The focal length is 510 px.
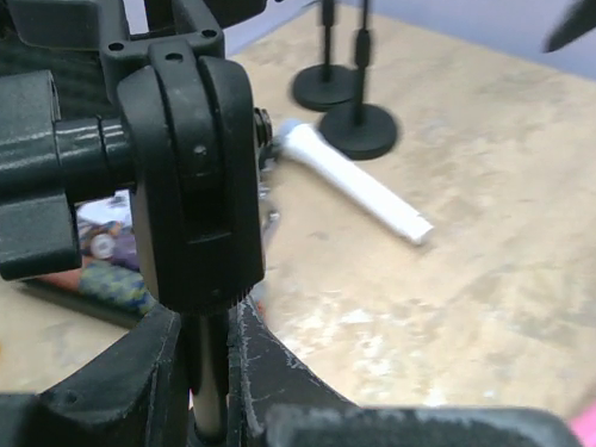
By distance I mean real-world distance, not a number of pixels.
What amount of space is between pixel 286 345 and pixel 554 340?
245 mm

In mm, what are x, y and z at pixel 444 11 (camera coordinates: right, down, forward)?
(241, -355, 877)

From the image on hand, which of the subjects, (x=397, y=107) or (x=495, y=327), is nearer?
(x=495, y=327)

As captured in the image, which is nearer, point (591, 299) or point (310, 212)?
point (591, 299)

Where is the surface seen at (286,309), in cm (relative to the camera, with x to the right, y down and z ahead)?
(-1.3, 8.6, 52.1)

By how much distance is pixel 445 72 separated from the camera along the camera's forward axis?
2.627 ft

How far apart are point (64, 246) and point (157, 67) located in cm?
3.5

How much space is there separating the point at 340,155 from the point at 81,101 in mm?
318

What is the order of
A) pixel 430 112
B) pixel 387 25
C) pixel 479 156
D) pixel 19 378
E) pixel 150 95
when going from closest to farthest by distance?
pixel 150 95 → pixel 19 378 → pixel 479 156 → pixel 430 112 → pixel 387 25

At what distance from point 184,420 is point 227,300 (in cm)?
3.7

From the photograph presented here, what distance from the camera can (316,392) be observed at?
7.8cm

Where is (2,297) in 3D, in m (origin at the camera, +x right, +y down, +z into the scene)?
(-0.326, 0.082, 0.532)

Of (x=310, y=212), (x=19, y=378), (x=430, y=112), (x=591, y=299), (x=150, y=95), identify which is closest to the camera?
(x=150, y=95)

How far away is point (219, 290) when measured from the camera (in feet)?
0.30

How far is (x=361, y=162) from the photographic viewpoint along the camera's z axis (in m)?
0.67

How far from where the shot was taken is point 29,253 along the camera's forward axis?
79 millimetres

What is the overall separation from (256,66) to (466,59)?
328mm

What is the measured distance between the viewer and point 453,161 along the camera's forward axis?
664mm

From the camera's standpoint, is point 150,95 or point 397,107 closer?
point 150,95

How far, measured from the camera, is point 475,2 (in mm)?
837

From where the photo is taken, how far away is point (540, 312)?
51.8 cm

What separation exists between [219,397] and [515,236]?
1.726 ft

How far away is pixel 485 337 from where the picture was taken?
0.50 metres
